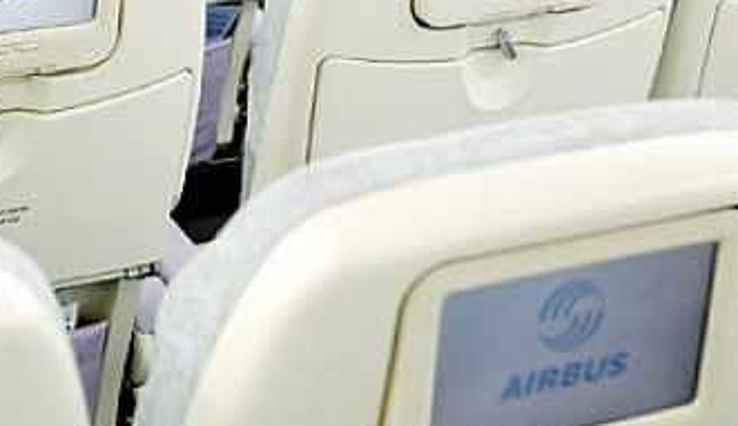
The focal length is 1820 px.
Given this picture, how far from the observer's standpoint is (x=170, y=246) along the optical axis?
6.58 ft

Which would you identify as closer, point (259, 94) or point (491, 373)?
point (491, 373)

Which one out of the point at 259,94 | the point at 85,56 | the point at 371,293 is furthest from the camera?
the point at 259,94

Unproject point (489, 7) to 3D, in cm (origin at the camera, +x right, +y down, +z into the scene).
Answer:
(12, -20, 182)

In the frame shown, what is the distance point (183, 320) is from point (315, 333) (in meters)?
0.09

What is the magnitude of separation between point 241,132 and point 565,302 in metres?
2.00

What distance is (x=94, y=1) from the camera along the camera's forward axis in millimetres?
1557

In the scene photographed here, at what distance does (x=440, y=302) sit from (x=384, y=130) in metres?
1.00

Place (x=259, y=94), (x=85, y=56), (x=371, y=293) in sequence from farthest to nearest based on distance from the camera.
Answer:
(x=259, y=94)
(x=85, y=56)
(x=371, y=293)

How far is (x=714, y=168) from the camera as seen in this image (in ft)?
3.20

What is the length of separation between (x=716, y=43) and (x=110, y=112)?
2.53ft

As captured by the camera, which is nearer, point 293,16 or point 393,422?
point 393,422

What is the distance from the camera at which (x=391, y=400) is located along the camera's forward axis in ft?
3.08

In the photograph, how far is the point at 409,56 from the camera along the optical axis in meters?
1.85

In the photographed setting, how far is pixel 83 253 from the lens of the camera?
5.79 ft

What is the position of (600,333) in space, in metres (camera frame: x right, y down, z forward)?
(0.12, 0.06, 1.00)

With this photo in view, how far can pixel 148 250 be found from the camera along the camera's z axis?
6.00 ft

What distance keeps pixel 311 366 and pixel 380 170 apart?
4.1 inches

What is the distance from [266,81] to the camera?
1.88m

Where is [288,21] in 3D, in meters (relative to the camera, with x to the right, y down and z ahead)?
(-0.08, -0.19, 1.80)

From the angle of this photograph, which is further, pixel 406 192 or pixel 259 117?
pixel 259 117

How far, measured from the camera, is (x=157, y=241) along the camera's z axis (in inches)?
72.2

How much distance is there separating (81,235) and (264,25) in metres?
0.31
